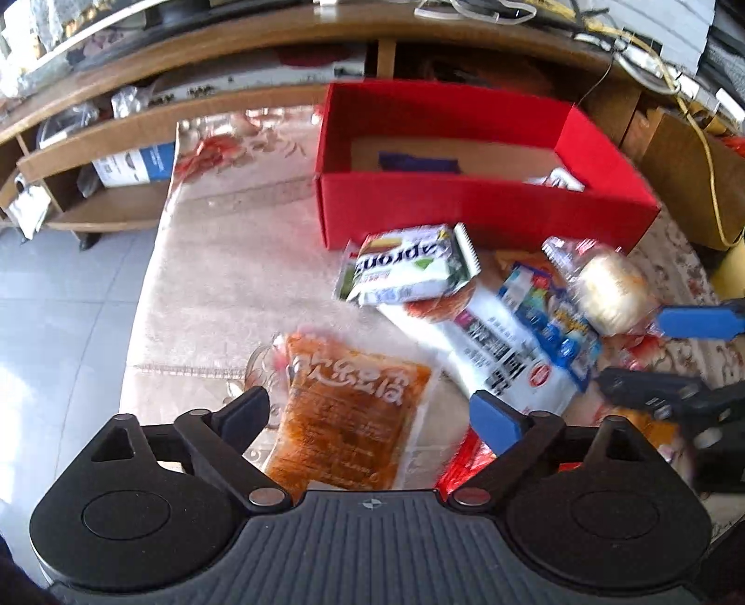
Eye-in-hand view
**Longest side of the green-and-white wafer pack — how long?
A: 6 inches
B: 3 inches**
B

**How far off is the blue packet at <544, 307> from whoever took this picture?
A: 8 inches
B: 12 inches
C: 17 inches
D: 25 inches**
A

